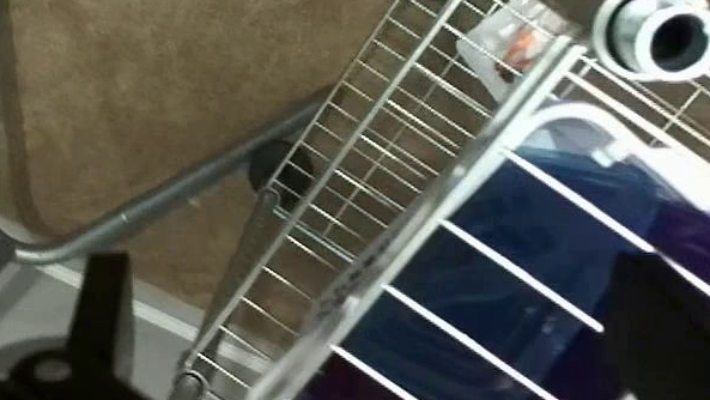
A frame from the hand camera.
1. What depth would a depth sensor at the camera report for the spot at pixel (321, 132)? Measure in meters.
1.20
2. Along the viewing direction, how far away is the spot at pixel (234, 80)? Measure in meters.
1.24
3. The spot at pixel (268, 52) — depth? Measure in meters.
1.23
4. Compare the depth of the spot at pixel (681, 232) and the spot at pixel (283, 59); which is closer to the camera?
spot at pixel (681, 232)
